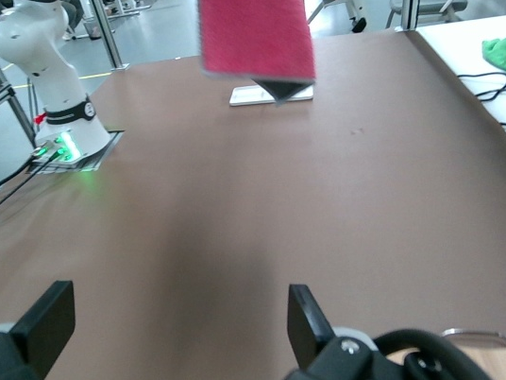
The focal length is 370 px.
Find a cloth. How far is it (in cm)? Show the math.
Position in the image: (253, 19)
Edge pixels: (200, 18), (304, 13)
Span in the image = sqrt((304 - 200)^2 + (18 - 13)^2) = 104 px
True span ≈ 6.2 cm
Depth = focal length * true span / span in the image = 370 * 6.2 / 104 = 22.1 cm
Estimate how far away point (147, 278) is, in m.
0.62
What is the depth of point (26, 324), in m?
0.12
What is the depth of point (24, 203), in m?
0.87
